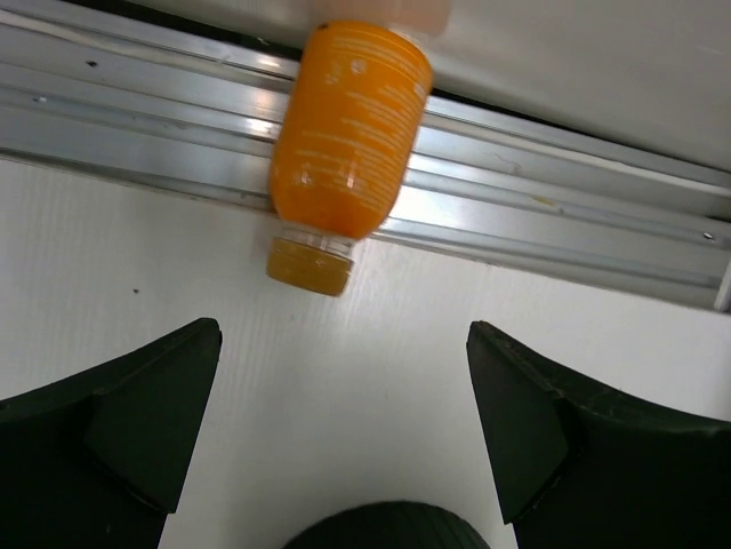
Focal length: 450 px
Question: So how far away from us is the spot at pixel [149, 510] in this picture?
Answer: about 0.10 metres

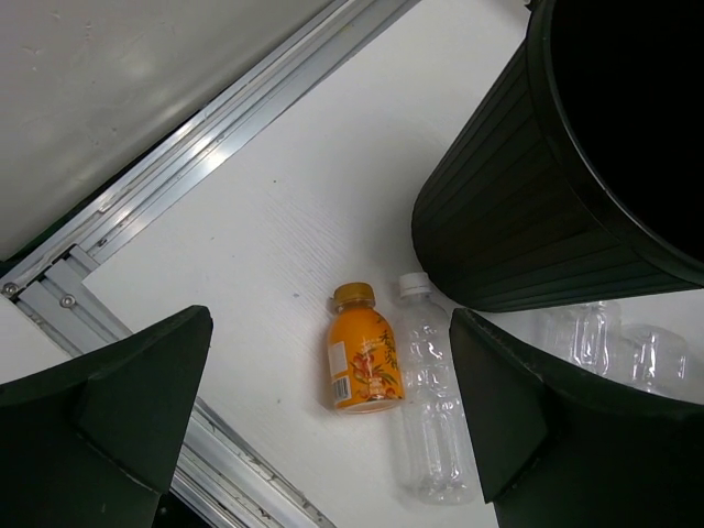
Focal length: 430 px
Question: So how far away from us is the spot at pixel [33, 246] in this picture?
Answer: about 0.43 metres

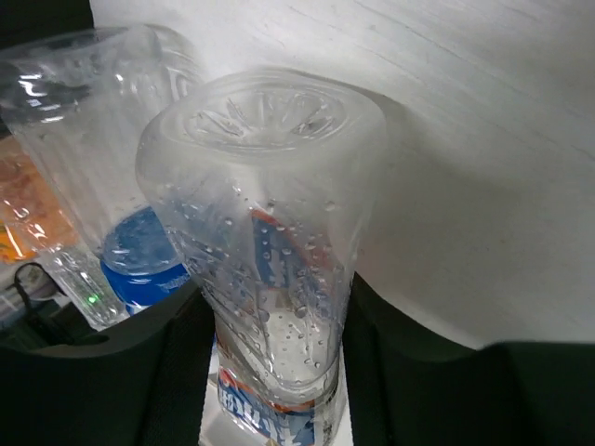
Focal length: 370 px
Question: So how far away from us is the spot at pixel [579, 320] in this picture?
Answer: about 0.11 metres

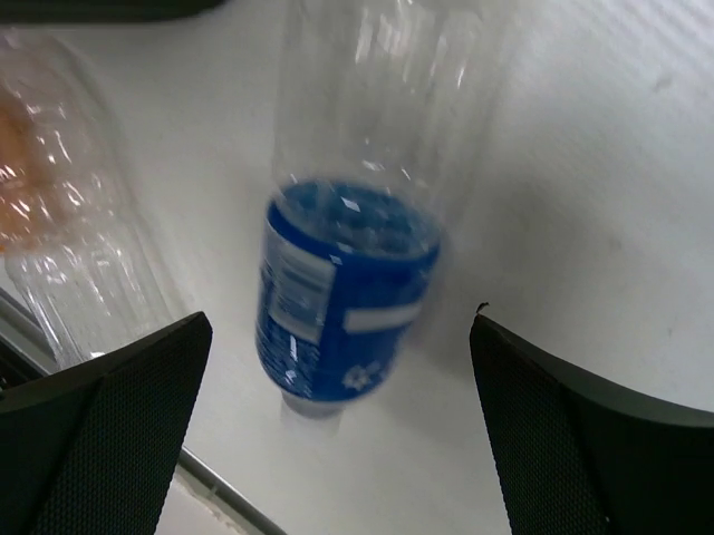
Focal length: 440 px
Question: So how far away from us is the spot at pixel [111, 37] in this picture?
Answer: about 0.20 metres

